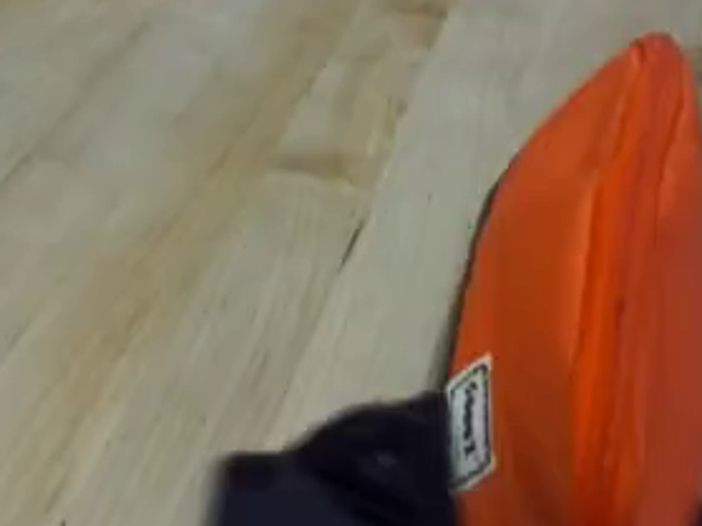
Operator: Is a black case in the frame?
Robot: Nope.
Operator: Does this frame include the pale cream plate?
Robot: Nope.
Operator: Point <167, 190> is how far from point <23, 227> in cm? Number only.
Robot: 5.5
